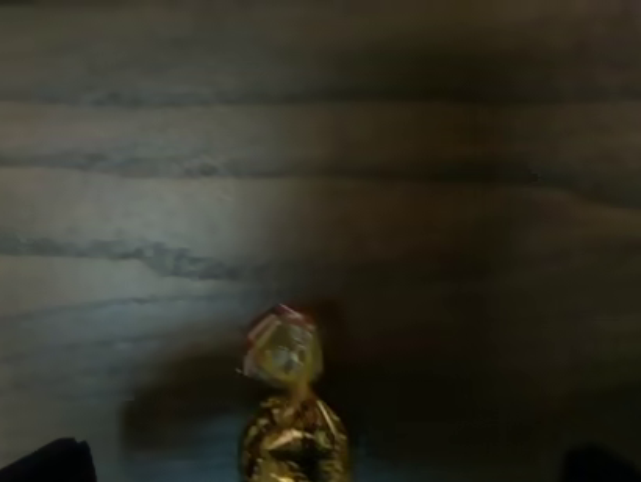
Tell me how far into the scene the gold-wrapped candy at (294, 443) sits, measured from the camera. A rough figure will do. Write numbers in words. four inches
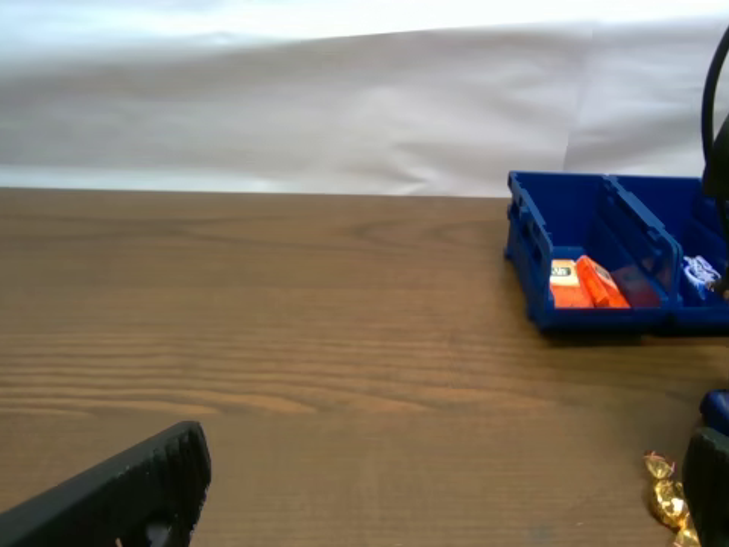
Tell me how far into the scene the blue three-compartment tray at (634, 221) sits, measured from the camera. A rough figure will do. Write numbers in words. sixteen inches
